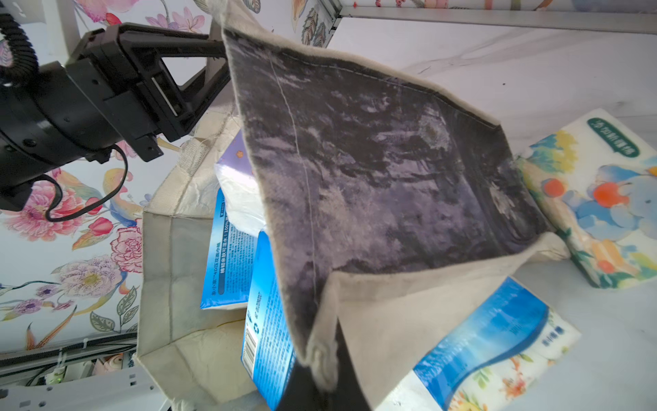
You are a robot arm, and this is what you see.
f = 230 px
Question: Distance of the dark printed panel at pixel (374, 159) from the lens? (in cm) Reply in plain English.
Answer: That's 14.1 centimeters.

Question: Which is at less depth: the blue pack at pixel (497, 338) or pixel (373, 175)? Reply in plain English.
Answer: I'd say pixel (373, 175).

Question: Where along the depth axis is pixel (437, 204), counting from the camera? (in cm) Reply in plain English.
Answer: 15.9 centimeters or so.

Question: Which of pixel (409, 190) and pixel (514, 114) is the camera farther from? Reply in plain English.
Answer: Pixel (514, 114).

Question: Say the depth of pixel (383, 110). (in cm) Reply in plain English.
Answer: It's roughly 16.0 centimeters from the lens.

